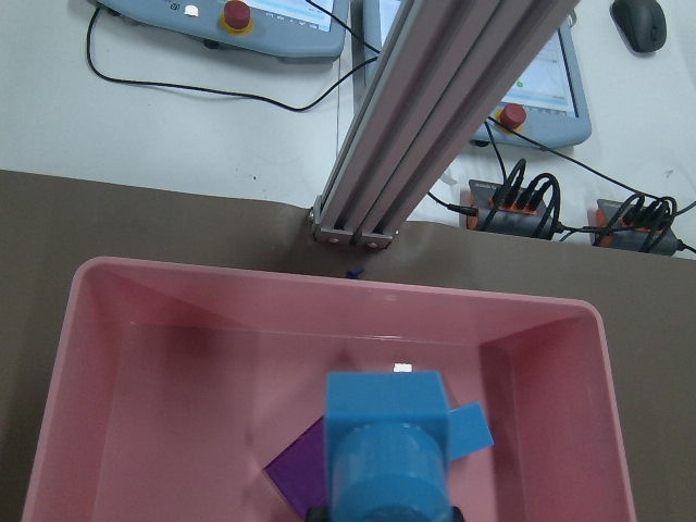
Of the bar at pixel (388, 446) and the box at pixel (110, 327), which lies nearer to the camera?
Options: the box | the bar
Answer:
the bar
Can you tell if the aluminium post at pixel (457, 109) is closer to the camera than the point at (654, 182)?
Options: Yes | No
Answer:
Yes
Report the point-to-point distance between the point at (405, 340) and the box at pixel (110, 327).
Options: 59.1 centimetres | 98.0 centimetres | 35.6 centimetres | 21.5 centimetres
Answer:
21.5 centimetres
